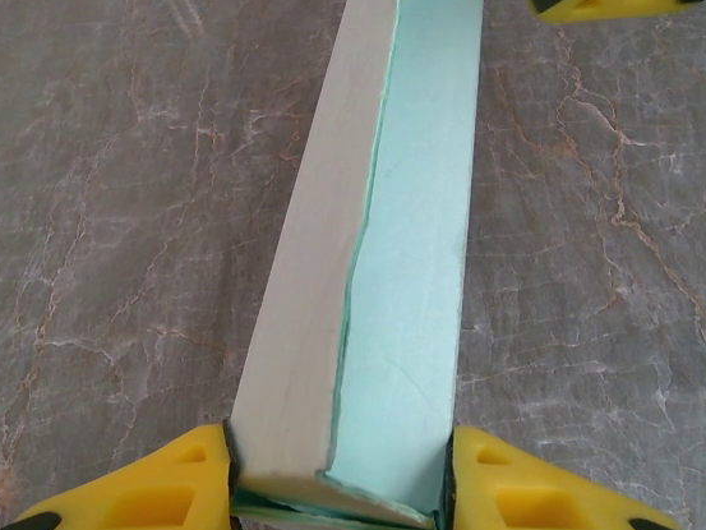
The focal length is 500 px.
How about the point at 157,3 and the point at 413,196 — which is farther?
the point at 157,3

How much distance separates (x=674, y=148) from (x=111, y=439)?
27.8 centimetres

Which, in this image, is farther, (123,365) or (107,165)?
(107,165)

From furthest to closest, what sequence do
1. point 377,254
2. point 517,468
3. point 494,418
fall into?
1. point 494,418
2. point 377,254
3. point 517,468

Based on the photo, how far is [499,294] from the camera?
0.209 m

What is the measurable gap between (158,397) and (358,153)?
0.474 ft

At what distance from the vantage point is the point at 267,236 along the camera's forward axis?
0.241 meters

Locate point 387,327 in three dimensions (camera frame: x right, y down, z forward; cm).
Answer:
(0.7, 1.2, 9.6)

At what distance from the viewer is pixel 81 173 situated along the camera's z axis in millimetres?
282

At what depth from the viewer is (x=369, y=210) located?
0.111 m

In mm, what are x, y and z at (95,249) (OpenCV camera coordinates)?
(-132, -8, 251)

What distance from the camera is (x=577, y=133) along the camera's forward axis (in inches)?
9.78

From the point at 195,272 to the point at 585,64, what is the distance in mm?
230

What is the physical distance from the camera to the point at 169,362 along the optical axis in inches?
8.37

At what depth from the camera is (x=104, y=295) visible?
23.5 cm

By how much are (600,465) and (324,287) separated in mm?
132

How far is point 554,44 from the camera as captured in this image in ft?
0.933

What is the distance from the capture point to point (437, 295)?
100mm

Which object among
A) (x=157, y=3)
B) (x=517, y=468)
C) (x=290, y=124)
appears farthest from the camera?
(x=157, y=3)

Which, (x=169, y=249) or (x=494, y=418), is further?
(x=169, y=249)

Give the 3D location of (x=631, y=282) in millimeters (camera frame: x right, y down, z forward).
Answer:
(112, 7, 205)

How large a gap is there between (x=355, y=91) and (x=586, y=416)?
5.44 inches

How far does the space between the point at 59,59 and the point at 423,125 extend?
33.6cm
